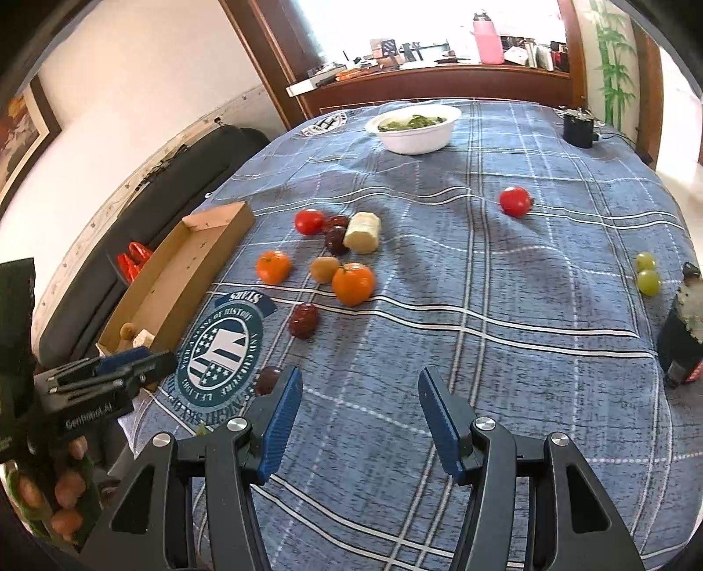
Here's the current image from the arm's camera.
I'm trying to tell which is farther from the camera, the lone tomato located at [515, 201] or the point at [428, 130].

the point at [428, 130]

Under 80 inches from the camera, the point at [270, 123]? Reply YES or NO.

YES

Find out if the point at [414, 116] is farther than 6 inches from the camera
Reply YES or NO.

YES

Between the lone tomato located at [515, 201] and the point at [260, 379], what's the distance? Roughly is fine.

11 inches

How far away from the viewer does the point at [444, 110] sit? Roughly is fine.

14 inches

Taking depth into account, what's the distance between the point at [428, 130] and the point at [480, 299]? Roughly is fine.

10 inches

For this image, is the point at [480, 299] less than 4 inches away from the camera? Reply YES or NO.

NO

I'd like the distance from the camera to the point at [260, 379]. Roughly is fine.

7 inches

